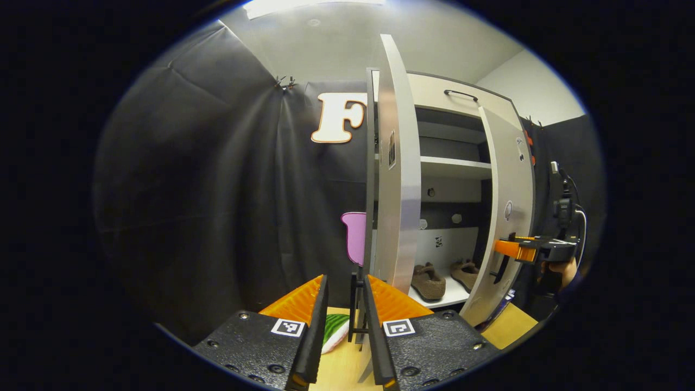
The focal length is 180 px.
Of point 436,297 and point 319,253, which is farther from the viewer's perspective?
point 319,253

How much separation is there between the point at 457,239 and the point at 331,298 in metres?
0.687

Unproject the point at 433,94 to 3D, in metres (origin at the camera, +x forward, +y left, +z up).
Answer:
(0.336, -0.225, 0.306)

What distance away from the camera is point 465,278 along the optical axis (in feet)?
1.359

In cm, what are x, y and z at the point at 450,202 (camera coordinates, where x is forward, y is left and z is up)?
(60.1, -40.9, -2.1)

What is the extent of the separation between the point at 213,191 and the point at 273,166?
0.346 m

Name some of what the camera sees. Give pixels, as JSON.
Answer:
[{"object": "shoe cabinet", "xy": [456, 168]}]

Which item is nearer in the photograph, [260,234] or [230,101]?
[230,101]

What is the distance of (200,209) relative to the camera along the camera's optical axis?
0.304 meters

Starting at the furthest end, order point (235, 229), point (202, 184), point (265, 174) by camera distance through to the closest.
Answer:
point (265, 174)
point (235, 229)
point (202, 184)

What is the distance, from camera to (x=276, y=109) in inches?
25.91

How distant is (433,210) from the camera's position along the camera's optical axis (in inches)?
24.00

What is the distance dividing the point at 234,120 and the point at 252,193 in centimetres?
27.8

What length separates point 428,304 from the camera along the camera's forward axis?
37.4cm

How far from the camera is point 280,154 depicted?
2.281 ft

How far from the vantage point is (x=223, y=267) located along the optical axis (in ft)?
1.152

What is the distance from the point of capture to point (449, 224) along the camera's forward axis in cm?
60.2

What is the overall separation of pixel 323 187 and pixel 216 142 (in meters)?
0.470
